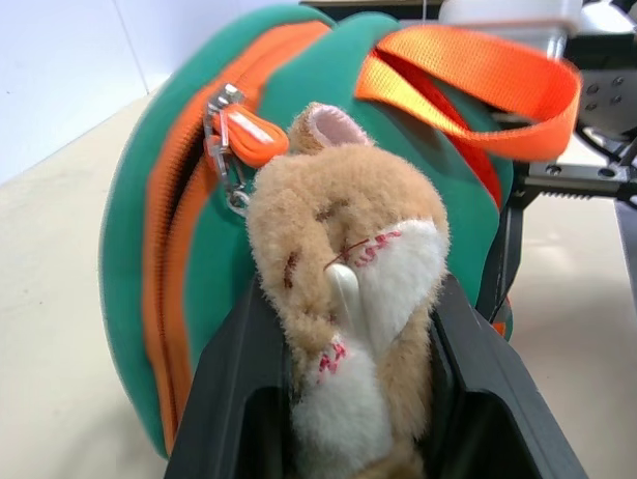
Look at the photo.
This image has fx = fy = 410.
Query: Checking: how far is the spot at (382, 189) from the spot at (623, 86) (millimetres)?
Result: approx 173mm
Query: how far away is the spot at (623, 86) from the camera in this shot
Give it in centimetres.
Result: I'd estimate 17.6cm.
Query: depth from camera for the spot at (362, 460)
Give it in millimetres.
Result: Depth: 61mm.
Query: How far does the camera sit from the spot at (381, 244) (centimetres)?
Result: It's about 6.5cm away.
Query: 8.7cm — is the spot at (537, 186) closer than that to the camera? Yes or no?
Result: No.
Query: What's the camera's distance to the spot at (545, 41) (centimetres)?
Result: The spot at (545, 41) sits about 13.4cm away.
